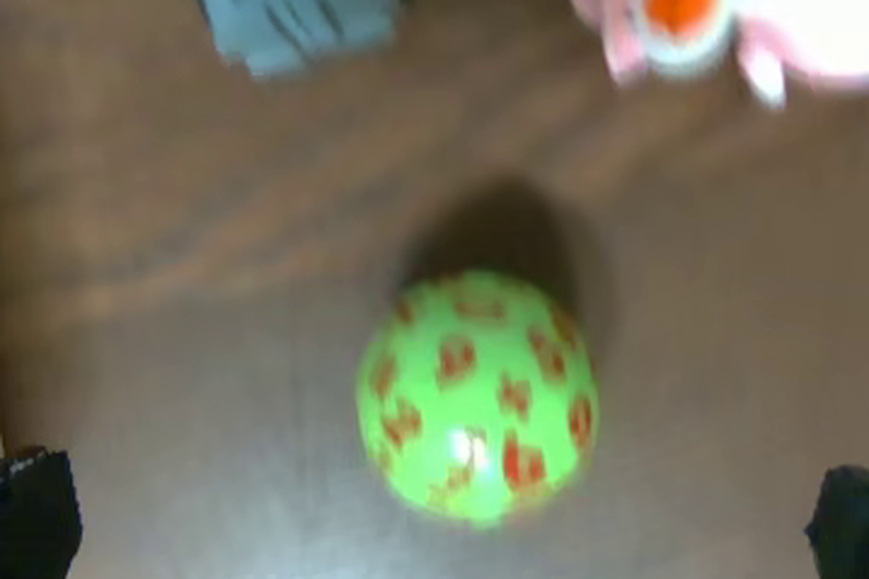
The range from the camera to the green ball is 18.6 centimeters.
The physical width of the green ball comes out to 6.0 centimeters.
